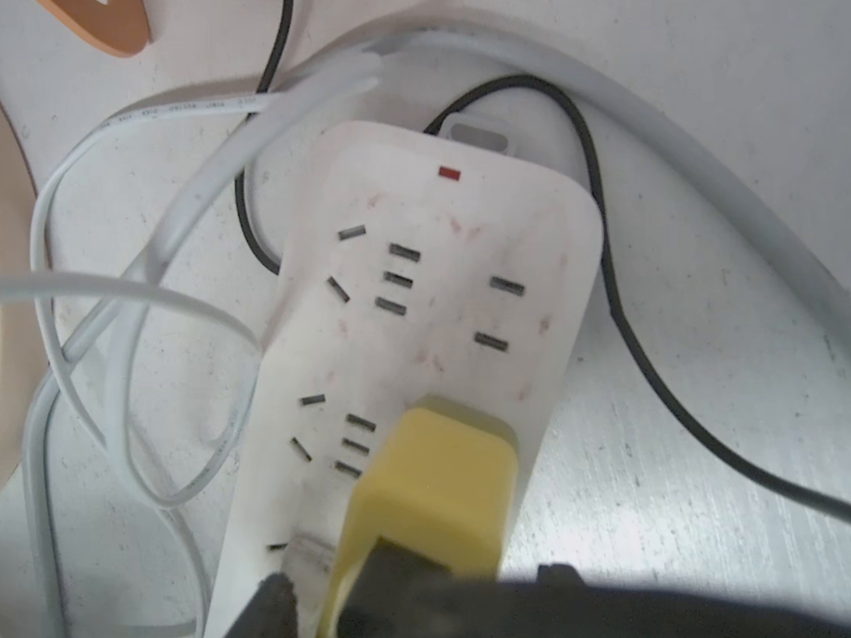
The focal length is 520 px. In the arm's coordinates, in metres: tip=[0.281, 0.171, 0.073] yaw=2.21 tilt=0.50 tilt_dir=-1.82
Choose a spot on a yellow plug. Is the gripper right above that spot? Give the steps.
Yellow plug: pixel (441, 514)
Going straight down, the gripper lands at: (378, 581)
Gap right in the picture ≈ 0.011 m
Gap up in the picture ≈ 0.013 m
Picture right, in the arm's axes = (cos(yaw), sin(yaw)) = (cos(2.21), sin(2.21)) = (-0.597, 0.803)
Picture up, in the arm's axes = (-sin(yaw), cos(yaw)) = (-0.803, -0.597)
Move = gap right · picture right + gap up · picture up = 0.011 · (-0.597, 0.803) + 0.013 · (-0.803, -0.597) = (-0.017, 0.001) m
New position = tip + move = (0.281, 0.171) + (-0.017, 0.001) = (0.264, 0.172) m
Length of the move = √((-0.017)² + 0.001²) = 0.017 m
Lined up (within 0.02 m)? 0.017 < 0.02, so yes
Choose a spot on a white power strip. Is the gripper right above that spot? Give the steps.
White power strip: pixel (441, 255)
Going straight down, the gripper lands at: (378, 581)
Gap right in the picture ≈ 0.002 m
Gap up in the picture ≈ 0.053 m
Picture right, in the arm's axes = (cos(yaw), sin(yaw)) = (cos(2.21), sin(2.21)) = (-0.597, 0.803)
Picture up, in the arm's axes = (-sin(yaw), cos(yaw)) = (-0.803, -0.597)
Move = gap right · picture right + gap up · picture up = 0.002 · (-0.597, 0.803) + 0.053 · (-0.803, -0.597) = (-0.044, -0.030) m
New position = tip + move = (0.281, 0.171) + (-0.044, -0.030) = (0.237, 0.141) m
Length of the move = √((-0.044)² + (-0.030)²) = 0.053 m
Lined up (within 0.02 m)? 0.053 ≥ 0.02, so no
